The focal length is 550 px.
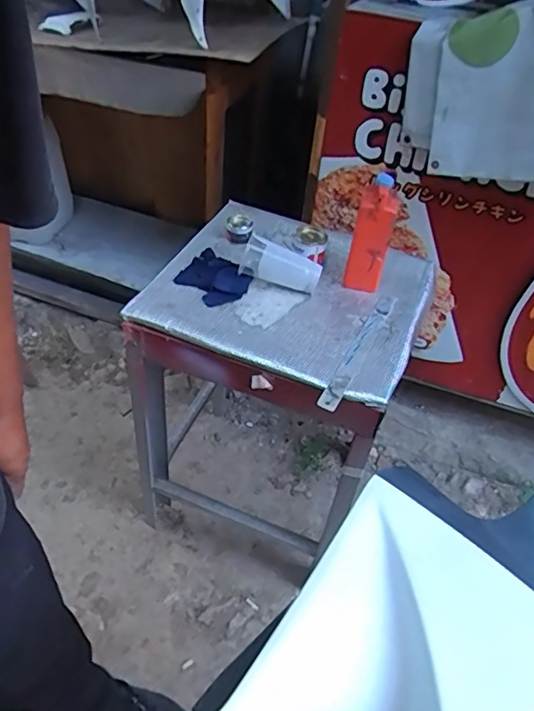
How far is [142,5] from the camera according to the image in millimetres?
1600

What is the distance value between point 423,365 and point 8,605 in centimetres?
125.1

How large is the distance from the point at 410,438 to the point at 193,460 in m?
0.664

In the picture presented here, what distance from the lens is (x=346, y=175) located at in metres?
1.359

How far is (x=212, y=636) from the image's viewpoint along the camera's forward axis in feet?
4.220

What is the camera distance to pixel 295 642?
1.809ft

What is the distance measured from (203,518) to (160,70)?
117.5 centimetres

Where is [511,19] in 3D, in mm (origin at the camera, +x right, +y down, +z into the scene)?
(380, -523, 856)

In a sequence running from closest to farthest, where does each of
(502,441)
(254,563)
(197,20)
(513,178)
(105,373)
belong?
1. (513,178)
2. (197,20)
3. (254,563)
4. (502,441)
5. (105,373)

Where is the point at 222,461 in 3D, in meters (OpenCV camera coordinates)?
(-0.134, 0.324, 1.678)

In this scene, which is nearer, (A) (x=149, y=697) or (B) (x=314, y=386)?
(B) (x=314, y=386)

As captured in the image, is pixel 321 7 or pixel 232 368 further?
pixel 321 7

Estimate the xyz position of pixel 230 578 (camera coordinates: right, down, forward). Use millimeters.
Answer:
(-94, 567, 1399)

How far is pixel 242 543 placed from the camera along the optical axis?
1478mm

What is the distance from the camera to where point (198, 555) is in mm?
1429

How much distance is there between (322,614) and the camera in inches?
22.36

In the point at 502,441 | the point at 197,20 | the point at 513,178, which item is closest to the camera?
the point at 513,178

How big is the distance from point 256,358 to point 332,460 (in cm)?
79.5

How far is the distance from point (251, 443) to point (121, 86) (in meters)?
1.072

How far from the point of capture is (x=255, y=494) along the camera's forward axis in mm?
1593

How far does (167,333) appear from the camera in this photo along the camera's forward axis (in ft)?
3.230

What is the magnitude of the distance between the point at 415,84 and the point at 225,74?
453 mm

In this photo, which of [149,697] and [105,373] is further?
[105,373]
